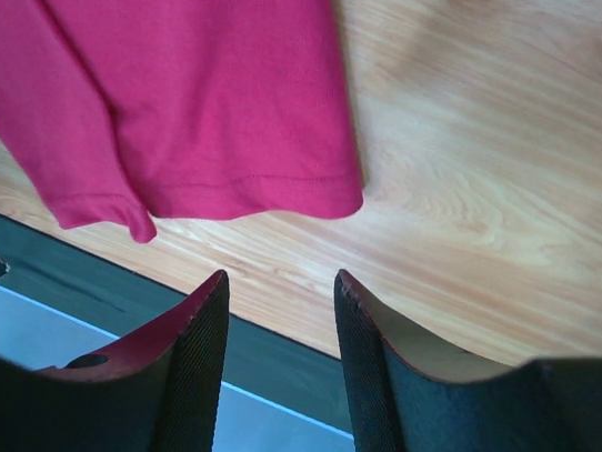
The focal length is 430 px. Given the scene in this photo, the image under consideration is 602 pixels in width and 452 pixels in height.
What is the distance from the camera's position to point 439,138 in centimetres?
18.1

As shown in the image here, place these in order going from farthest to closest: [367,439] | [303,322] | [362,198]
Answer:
[303,322]
[362,198]
[367,439]

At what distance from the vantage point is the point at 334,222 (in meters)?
0.232

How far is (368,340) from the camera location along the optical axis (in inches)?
3.56

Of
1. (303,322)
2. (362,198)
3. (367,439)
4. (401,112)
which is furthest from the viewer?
(303,322)

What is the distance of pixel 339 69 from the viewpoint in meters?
0.165

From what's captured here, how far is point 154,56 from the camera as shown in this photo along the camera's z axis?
0.602 ft

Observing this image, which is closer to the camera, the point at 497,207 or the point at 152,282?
the point at 497,207

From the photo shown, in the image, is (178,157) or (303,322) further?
(303,322)

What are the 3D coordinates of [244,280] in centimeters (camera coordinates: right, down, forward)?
(-3.9, 3.7, 29.5)

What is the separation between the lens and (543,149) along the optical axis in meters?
0.173

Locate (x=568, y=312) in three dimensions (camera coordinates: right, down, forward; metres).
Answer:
(0.142, 0.046, 0.233)

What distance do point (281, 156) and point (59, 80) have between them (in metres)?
0.117

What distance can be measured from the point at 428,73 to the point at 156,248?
21.4 centimetres

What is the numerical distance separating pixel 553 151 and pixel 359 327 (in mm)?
125

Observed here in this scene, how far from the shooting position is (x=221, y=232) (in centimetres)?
26.5

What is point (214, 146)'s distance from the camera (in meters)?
0.207

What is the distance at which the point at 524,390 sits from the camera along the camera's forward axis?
0.038 meters

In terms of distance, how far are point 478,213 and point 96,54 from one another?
0.191 meters

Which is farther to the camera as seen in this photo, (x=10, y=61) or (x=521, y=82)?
(x=10, y=61)

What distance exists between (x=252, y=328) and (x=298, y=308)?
0.177ft

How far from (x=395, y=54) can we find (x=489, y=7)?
0.111 ft

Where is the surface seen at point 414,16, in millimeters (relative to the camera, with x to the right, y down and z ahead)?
(40, -74, 150)
